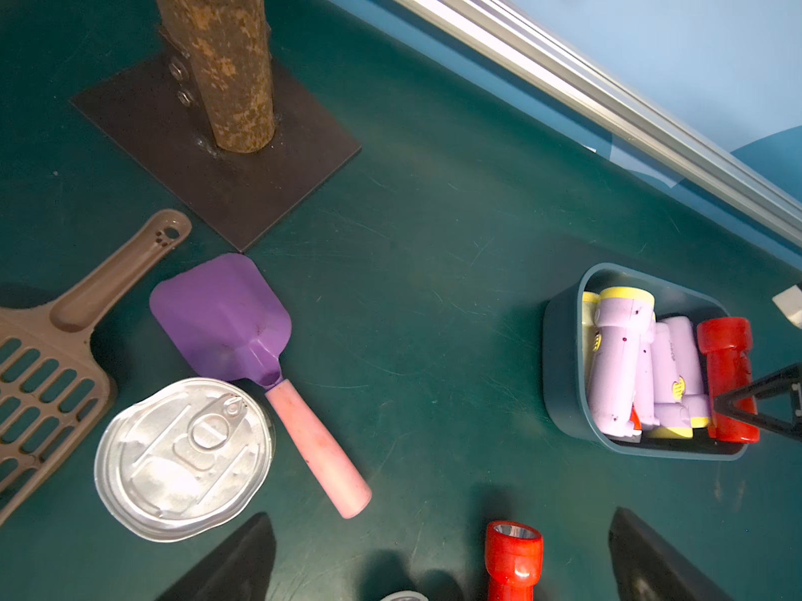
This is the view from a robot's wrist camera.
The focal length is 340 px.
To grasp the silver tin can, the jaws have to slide left.
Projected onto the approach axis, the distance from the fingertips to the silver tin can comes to 6.5 cm.
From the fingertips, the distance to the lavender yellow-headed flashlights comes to 24.9 cm.
